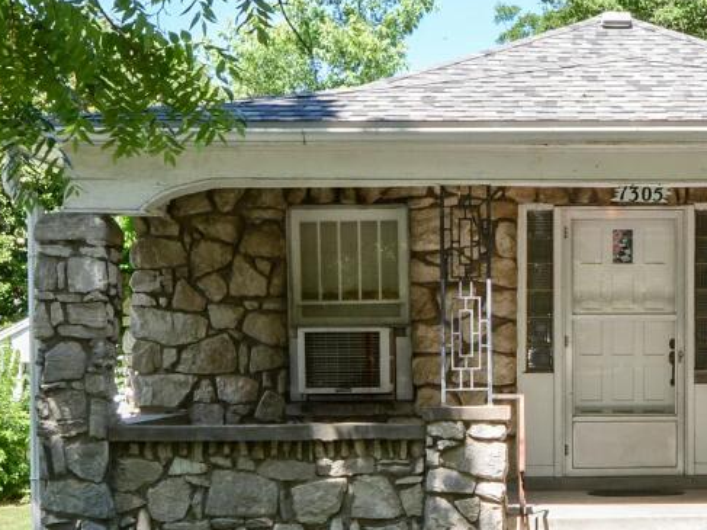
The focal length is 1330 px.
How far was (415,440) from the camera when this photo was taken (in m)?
8.68

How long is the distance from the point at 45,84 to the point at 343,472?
3885 mm

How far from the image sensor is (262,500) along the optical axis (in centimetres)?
883

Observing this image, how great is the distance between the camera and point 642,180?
872 cm

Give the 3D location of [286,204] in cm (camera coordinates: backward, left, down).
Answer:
(-1045, 48, -45)

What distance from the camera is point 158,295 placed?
10326 mm

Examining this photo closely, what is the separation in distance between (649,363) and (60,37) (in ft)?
20.1

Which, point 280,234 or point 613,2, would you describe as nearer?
point 280,234

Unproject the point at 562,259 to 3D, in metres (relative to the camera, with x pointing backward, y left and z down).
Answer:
(-10.34, -1.62, -0.05)

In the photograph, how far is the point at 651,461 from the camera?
400 inches

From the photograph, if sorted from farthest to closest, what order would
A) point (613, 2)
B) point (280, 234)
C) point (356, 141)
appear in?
point (613, 2), point (280, 234), point (356, 141)

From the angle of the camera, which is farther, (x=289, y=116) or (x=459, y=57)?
(x=459, y=57)

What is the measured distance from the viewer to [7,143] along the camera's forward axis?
5950 millimetres

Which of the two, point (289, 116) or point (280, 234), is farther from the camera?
point (280, 234)

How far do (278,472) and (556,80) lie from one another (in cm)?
361

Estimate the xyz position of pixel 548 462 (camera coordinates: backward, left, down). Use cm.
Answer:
(-1028, -151, 154)

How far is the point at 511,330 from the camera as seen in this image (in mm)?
10310

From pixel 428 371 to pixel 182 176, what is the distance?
7.94 feet

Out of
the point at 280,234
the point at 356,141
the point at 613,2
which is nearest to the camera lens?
the point at 356,141

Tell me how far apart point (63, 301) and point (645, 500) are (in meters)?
4.16

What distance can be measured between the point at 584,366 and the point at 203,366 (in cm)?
289

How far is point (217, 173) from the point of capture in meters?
9.02

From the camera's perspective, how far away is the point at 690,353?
10088 millimetres
